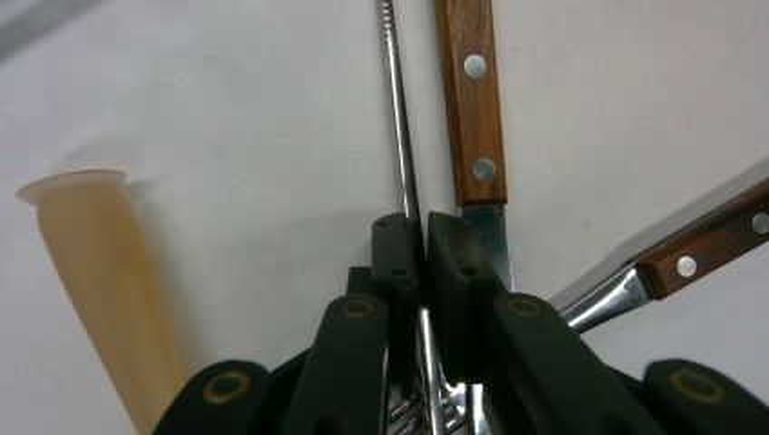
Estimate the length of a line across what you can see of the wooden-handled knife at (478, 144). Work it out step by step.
Physical size ≈ 1.4 cm
Edge pixels: (449, 147), (502, 143)
Size in pixels = √((502 - 449)² + (147 - 143)²) = 53 px
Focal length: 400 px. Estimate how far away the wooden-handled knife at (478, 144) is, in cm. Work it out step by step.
Distance from the camera = focal length × physical size / size in pixels = 400 × 1.4 / 53 = 10.6 cm
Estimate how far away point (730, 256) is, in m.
0.112
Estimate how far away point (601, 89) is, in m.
0.119
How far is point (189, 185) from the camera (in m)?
0.105
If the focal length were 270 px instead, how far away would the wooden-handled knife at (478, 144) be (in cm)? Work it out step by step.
Distance from the camera = focal length × physical size / size in pixels = 270 × 1.4 / 53 = 7.1 cm
